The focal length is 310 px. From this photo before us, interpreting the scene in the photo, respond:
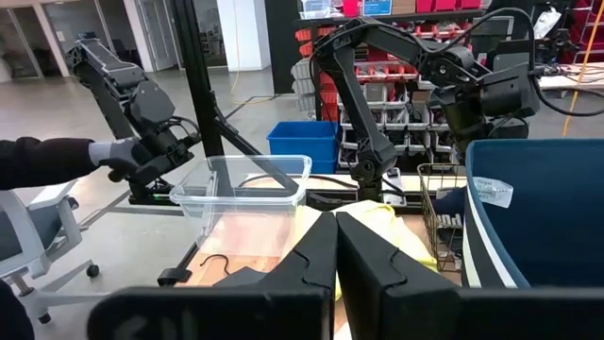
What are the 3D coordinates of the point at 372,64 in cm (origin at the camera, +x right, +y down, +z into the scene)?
(49.0, -75.1, 214.0)

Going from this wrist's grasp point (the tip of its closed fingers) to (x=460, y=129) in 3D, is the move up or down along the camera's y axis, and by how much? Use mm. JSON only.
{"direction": "up", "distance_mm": 89}

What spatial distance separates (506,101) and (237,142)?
1.694 ft

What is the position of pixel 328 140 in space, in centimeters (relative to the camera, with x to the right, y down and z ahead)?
(20.7, -24.5, 240.1)

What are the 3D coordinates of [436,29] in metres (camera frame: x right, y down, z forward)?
(0.866, -0.916, 1.958)

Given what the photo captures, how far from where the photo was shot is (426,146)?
231.1 cm

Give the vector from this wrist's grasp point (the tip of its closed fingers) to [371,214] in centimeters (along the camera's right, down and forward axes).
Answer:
(13.2, 7.1, 52.2)

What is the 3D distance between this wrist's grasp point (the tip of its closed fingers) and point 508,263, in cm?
19.3

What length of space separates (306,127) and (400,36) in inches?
88.01

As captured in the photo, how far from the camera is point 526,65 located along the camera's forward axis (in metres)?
0.434

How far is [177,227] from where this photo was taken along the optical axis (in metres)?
2.164

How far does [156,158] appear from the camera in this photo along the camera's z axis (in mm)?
552

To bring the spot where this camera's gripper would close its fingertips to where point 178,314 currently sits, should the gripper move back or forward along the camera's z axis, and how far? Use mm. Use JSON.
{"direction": "back", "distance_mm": 74}

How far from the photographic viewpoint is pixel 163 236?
2.074 m

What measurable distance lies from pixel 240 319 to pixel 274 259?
0.598 metres

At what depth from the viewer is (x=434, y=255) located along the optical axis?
0.580 meters

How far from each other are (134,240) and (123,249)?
9.9cm

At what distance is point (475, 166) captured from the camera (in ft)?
1.322

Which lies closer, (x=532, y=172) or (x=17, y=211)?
(x=532, y=172)

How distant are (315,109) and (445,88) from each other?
91.56 inches

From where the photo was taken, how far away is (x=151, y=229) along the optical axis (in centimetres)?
215.2

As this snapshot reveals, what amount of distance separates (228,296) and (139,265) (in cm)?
212.3

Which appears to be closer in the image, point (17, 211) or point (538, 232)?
point (538, 232)

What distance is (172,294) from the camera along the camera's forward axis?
0.035 meters

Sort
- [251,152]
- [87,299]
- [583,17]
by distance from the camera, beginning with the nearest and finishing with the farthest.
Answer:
1. [251,152]
2. [87,299]
3. [583,17]

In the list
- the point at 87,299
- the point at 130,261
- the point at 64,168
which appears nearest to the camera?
the point at 64,168

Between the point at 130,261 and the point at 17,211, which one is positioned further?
the point at 130,261
